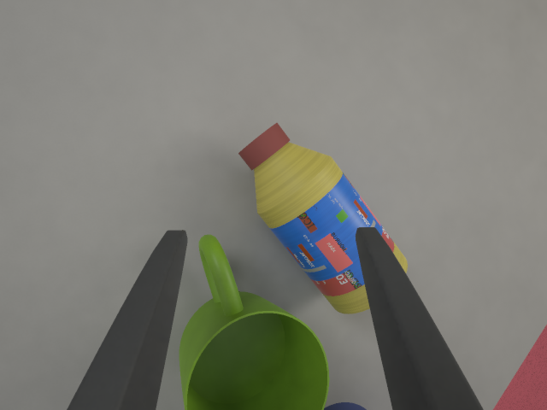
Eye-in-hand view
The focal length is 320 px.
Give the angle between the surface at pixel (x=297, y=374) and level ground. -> 89°
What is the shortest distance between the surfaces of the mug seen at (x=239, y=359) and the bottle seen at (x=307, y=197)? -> 2.5 cm
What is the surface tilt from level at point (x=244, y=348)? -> 0°
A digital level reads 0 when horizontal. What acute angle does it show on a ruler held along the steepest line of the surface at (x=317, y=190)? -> 6°
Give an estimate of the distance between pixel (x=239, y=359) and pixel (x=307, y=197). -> 11.6 cm
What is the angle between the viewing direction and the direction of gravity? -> 20°
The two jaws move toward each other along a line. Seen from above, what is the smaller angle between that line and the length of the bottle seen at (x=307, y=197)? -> 50°
